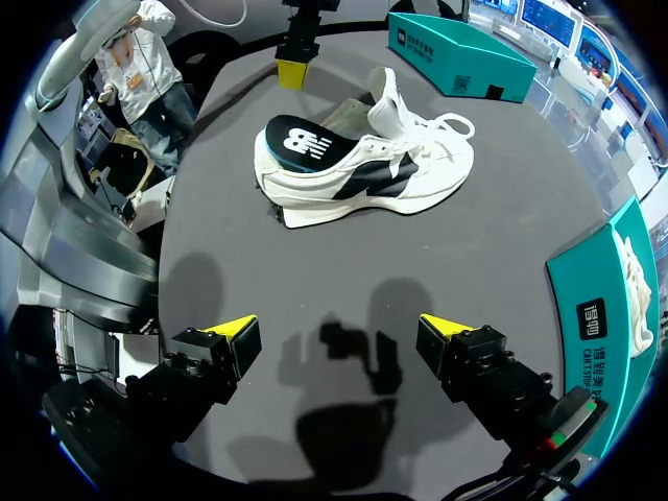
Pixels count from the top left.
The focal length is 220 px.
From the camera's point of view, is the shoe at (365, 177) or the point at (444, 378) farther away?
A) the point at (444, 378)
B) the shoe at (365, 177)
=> B
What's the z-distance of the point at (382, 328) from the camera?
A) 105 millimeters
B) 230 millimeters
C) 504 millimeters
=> B
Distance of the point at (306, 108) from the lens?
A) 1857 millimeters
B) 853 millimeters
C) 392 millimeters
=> C
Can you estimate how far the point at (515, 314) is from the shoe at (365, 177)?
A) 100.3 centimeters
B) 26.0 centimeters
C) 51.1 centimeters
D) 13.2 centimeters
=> B
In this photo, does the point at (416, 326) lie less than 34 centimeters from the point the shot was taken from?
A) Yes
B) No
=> A
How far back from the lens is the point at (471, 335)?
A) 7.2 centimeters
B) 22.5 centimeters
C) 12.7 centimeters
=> A
